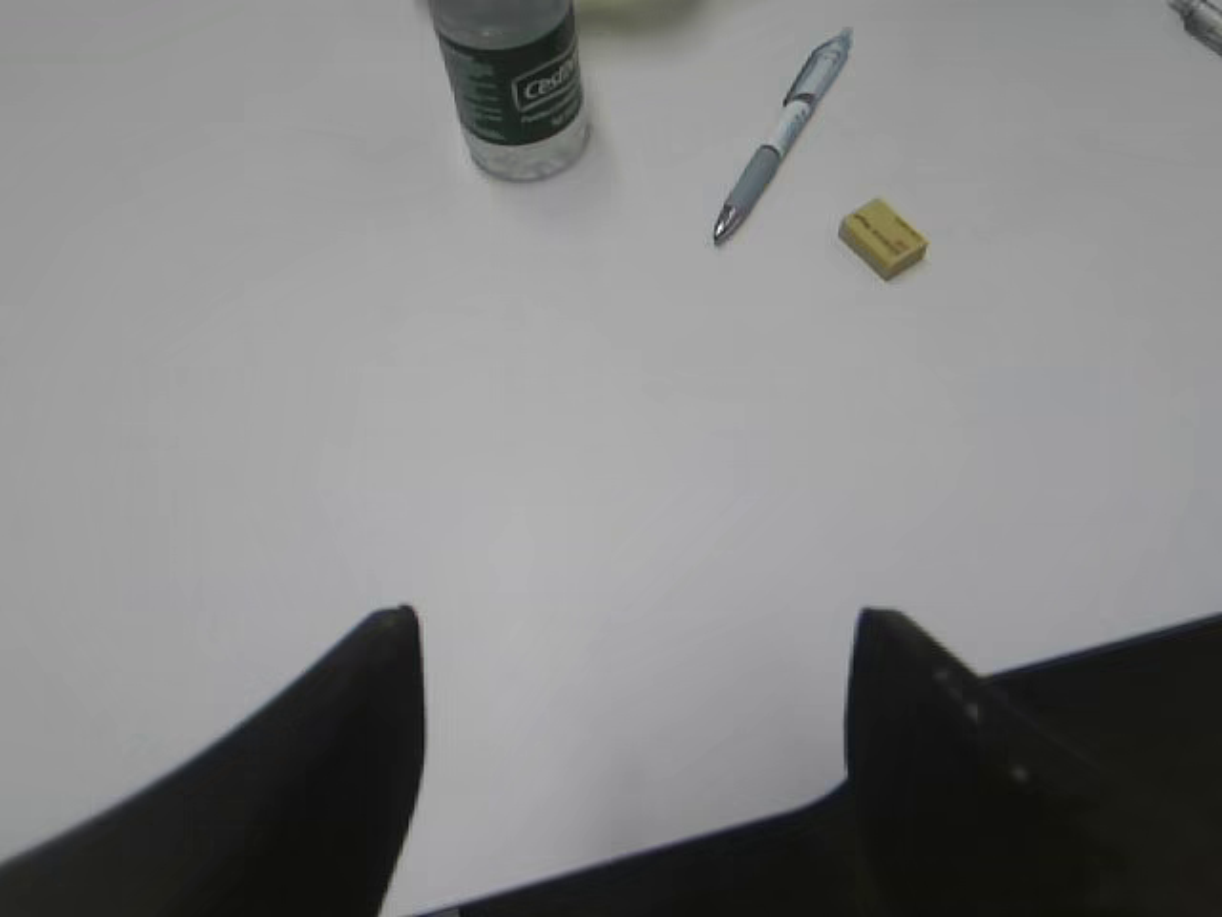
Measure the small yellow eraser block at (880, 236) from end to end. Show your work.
Actual size ~ 3.3 cm
Edge pixels: (855, 213), (911, 265)
Size in the image = sqrt((911 - 855)**2 + (265 - 213)**2) = 76 px
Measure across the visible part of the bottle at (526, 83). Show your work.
Actual size ~ 5.3 cm
Edge pixels: (455, 93), (578, 77)
Size in the image = sqrt((578 - 455)**2 + (93 - 77)**2) = 124 px
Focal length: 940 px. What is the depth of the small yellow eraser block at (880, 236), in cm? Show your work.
Depth = focal length * actual size / size in the image = 940 * 3.3 / 76 = 40.8 cm
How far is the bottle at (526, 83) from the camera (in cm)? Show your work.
Depth = focal length * actual size / size in the image = 940 * 5.3 / 124 = 40.2 cm
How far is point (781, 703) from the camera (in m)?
0.321
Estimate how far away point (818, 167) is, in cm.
43.5
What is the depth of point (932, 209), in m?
0.419
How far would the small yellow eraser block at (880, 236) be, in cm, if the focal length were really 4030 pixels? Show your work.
Depth = focal length * actual size / size in the image = 4030 * 3.3 / 76 = 175.0 cm
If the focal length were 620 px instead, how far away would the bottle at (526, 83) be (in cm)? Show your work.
Depth = focal length * actual size / size in the image = 620 * 5.3 / 124 = 26.5 cm
